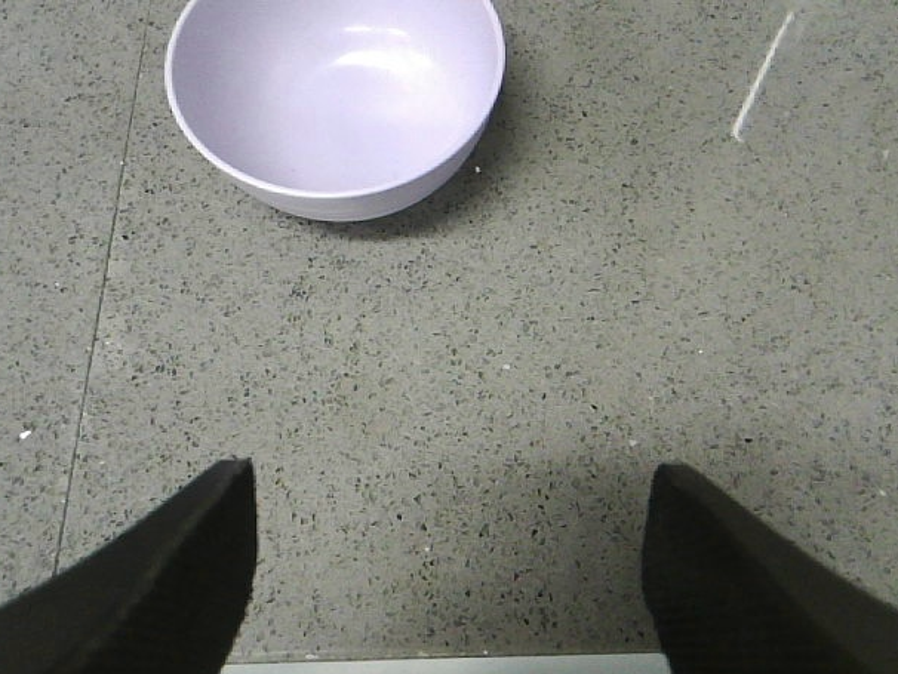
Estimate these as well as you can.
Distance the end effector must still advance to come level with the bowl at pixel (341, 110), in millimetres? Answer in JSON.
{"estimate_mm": 254}

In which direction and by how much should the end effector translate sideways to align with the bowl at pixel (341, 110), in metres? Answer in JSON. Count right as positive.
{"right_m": -0.051}

